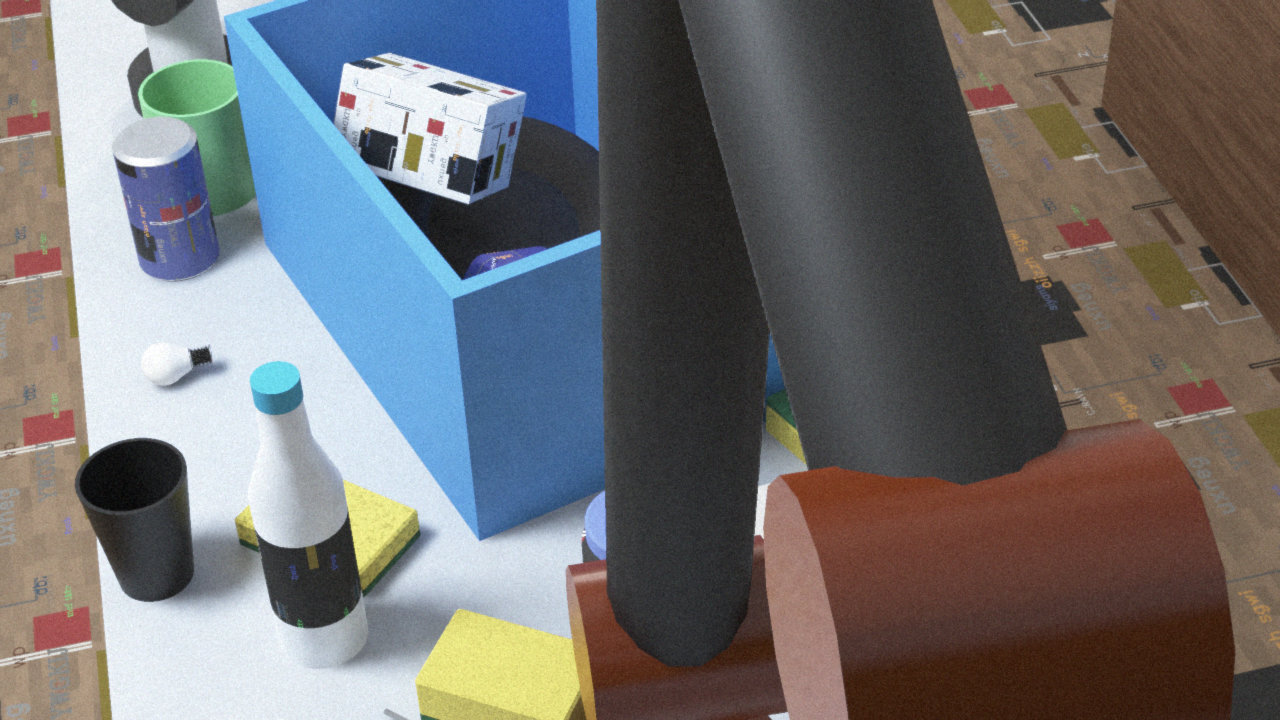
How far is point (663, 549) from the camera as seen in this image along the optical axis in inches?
41.93

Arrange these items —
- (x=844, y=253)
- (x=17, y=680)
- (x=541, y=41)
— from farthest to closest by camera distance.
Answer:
(x=17, y=680) → (x=541, y=41) → (x=844, y=253)

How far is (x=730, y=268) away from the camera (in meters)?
0.909

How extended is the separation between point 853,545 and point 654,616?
54.0cm

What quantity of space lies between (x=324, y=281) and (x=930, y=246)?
1.032m

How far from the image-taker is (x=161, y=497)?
1443 mm

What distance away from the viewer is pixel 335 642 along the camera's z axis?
1373 mm

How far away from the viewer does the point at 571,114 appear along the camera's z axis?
180.5 centimetres

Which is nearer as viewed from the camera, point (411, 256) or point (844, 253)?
point (844, 253)

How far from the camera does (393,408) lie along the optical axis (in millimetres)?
1552

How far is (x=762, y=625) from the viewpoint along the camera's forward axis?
1154 millimetres

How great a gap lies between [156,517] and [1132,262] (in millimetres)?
1985

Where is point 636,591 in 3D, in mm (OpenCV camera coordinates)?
(-2, 122, 1105)

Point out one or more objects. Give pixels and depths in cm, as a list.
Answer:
- box [430,126]: 155.6 cm
- can [166,198]: 164.4 cm

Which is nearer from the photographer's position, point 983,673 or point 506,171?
point 983,673

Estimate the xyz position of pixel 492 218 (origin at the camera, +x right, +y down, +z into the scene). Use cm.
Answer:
(-11.6, -11.2, 164.8)

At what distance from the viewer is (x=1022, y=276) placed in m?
3.034

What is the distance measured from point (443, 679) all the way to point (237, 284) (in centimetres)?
50.0
